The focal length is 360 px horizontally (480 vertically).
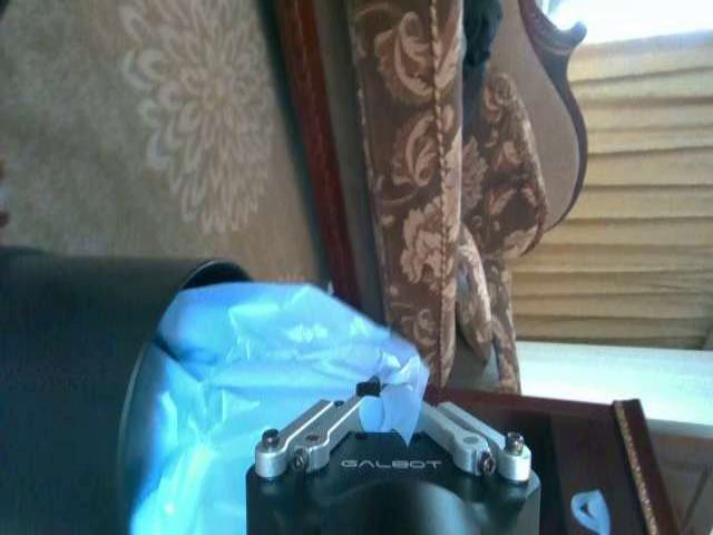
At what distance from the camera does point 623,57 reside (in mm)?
2020

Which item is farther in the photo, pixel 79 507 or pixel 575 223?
pixel 575 223

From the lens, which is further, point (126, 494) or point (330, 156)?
point (330, 156)

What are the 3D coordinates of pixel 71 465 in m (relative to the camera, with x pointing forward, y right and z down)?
(0.247, -0.200, 0.100)

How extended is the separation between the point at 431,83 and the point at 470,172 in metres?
0.775

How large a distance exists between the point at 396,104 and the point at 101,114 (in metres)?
0.513

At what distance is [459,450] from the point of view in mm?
128

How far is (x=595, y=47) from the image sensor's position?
2.012 m

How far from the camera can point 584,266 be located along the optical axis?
276.2 centimetres

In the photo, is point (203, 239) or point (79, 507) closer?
point (79, 507)

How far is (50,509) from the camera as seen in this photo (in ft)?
0.838

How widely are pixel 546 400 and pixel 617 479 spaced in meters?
0.155

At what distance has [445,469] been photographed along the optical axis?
0.127 m

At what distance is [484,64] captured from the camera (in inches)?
45.77

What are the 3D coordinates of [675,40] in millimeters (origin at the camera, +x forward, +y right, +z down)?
(1961, 1715, -944)

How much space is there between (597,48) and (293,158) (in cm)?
194.3

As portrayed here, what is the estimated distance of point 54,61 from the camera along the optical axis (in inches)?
16.72

